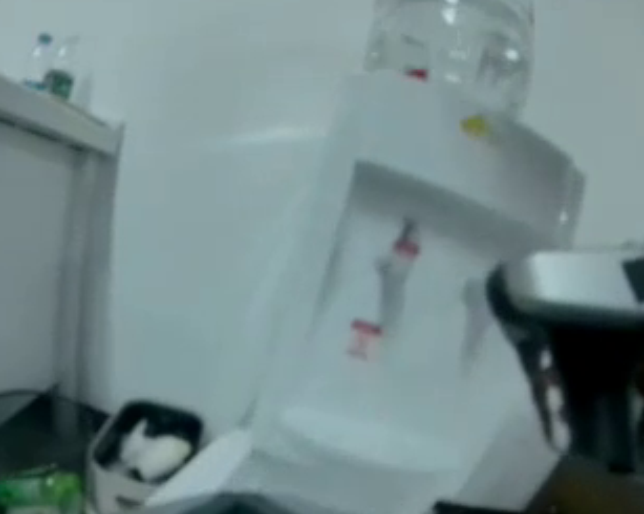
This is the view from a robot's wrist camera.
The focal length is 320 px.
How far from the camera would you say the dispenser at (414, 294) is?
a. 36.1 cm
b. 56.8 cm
a. 36.1 cm
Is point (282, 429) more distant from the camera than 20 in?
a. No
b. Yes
a. No
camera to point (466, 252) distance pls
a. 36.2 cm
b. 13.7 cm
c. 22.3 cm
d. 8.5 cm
a. 36.2 cm
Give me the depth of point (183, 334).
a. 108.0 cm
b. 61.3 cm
b. 61.3 cm
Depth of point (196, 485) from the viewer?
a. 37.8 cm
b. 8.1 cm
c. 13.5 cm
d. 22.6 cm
d. 22.6 cm
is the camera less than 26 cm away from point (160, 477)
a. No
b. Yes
a. No
